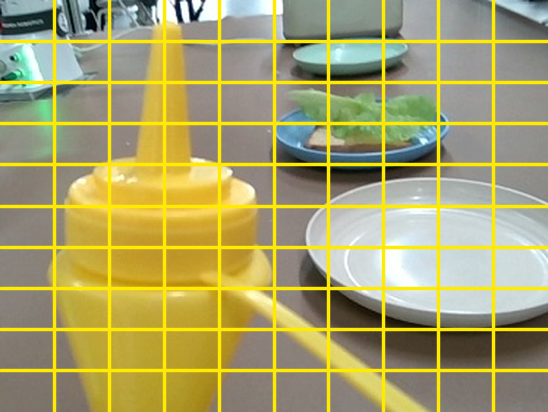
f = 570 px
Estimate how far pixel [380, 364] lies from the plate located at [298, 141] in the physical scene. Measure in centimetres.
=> 35.2 centimeters
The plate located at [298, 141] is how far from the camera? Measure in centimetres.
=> 66.3 centimeters
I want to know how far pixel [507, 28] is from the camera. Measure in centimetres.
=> 121.1 centimeters
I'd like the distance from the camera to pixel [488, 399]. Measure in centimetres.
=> 33.1 centimeters
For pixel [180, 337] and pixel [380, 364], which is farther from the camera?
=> Pixel [380, 364]
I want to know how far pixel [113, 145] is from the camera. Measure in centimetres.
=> 74.7 centimeters
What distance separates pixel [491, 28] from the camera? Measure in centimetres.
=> 122.6 centimeters
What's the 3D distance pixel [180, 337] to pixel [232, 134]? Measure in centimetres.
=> 66.6 centimeters
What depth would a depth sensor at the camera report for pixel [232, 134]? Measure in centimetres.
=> 75.5 centimeters
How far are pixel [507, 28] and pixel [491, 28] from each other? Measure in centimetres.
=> 3.1 centimeters
